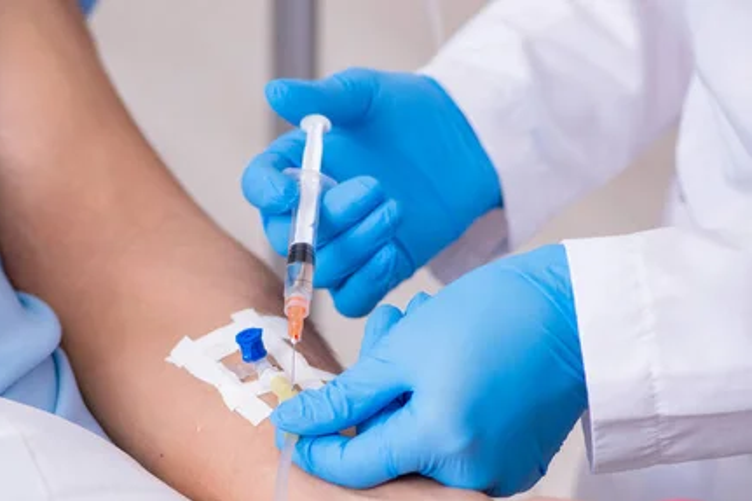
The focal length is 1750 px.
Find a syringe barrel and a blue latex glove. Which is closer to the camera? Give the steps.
Syringe barrel: at (306, 208), depth: about 84.0 cm
Blue latex glove: at (454, 384), depth: about 75.2 cm
Depths: 75.2 < 84.0
Closer: blue latex glove
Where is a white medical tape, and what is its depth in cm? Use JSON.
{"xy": [231, 383], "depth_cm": 79.9}
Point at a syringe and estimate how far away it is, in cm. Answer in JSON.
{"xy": [304, 229], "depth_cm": 82.6}
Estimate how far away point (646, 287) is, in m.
0.78
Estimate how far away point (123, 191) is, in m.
0.88
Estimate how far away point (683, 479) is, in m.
0.91
